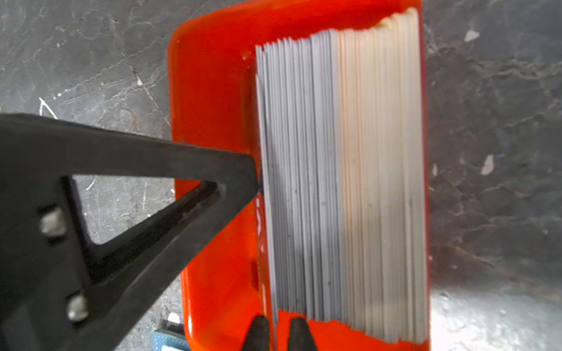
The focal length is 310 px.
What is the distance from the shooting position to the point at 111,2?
0.195 m

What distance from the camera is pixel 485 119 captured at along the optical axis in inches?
4.47

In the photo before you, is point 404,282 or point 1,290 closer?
point 1,290

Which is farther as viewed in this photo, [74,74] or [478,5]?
[74,74]

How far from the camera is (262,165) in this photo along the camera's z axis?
107 mm

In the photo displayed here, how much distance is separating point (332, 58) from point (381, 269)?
6.1 centimetres

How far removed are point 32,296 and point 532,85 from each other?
0.157 metres

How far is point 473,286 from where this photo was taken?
12.3 cm

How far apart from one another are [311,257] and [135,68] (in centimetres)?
16.2

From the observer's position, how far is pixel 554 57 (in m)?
0.103

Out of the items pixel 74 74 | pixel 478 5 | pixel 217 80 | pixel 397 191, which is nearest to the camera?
pixel 397 191

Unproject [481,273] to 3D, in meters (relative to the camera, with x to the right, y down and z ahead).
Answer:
(0.077, 0.035, 0.121)

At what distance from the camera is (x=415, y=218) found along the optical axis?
0.087 meters

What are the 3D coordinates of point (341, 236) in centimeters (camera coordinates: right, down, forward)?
(1.8, 1.7, 9.6)

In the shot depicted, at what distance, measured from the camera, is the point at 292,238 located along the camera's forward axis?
0.104m

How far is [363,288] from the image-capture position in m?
0.095

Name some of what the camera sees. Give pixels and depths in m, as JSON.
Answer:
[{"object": "small orange tray", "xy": [214, 93], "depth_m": 0.136}, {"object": "credit cards", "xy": [345, 164], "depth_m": 0.094}]

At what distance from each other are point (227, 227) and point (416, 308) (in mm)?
87
